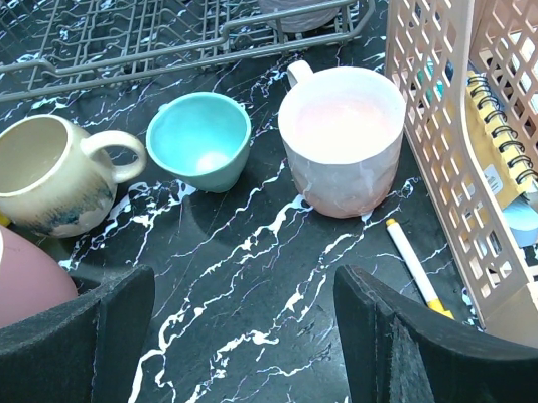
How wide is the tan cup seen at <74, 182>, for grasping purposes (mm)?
110 mm
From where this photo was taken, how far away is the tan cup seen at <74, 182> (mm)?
322 mm
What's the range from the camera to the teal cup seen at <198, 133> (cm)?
37.7 cm
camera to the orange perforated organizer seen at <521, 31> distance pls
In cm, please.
30.3 cm
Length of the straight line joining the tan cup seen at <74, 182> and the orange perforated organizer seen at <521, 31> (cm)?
37.3 cm
